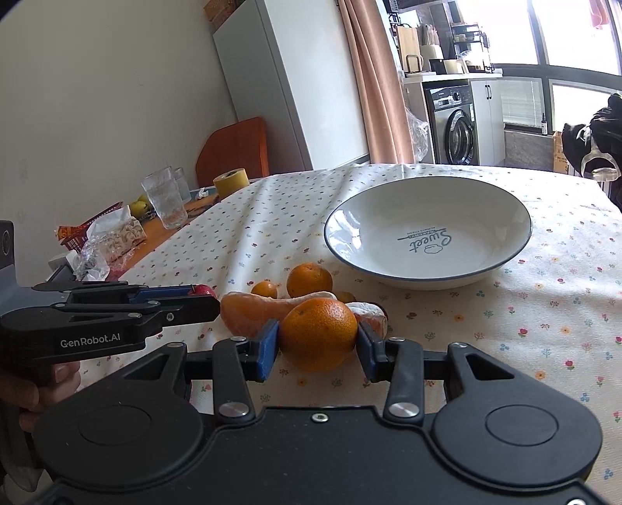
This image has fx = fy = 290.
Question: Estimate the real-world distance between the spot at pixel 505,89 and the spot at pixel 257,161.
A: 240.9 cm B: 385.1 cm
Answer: A: 240.9 cm

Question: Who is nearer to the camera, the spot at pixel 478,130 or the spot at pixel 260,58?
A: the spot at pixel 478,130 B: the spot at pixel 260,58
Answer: B: the spot at pixel 260,58

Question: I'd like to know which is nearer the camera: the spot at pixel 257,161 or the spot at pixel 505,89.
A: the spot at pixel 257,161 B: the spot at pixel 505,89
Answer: A: the spot at pixel 257,161

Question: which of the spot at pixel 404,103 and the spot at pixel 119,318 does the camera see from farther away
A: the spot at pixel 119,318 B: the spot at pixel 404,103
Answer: B: the spot at pixel 404,103

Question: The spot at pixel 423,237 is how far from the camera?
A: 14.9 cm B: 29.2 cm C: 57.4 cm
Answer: B: 29.2 cm

